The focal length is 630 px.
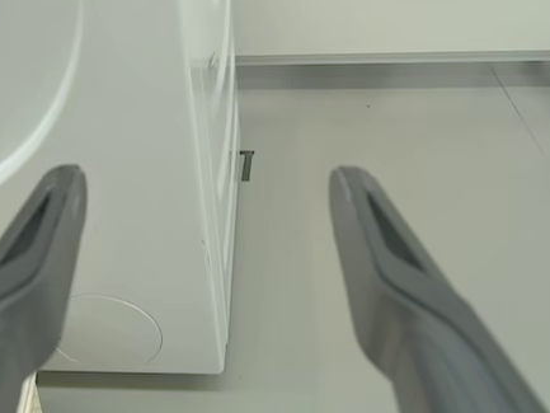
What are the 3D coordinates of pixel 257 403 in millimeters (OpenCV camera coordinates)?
(-18, 177, 597)

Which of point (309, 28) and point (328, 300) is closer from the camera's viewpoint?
point (328, 300)

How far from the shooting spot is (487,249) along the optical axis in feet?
2.534

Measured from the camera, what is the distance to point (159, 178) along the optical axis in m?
0.444

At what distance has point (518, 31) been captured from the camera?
0.997 meters

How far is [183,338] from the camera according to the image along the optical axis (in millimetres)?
554

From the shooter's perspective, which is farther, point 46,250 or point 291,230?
point 291,230

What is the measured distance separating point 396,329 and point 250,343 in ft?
1.915

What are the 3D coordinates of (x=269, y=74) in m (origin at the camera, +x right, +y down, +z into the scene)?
(-0.009, -0.237, 1.121)

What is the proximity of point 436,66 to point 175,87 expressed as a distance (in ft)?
2.737

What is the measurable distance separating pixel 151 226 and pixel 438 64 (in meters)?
0.819

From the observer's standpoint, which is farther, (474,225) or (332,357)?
(474,225)

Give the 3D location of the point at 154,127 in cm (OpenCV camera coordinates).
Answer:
(-8.2, -5.3, 41.7)

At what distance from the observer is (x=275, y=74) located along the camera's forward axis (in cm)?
112.1

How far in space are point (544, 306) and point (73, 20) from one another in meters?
0.561

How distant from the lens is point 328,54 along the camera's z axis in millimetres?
1017

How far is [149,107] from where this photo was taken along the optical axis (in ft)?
1.333

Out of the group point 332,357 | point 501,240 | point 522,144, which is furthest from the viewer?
point 522,144

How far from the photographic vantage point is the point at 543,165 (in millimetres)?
906

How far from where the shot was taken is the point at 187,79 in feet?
1.298

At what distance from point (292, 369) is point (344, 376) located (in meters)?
0.048

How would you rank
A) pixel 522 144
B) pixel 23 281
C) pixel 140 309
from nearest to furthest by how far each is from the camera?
pixel 23 281 → pixel 140 309 → pixel 522 144

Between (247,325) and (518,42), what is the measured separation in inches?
25.76
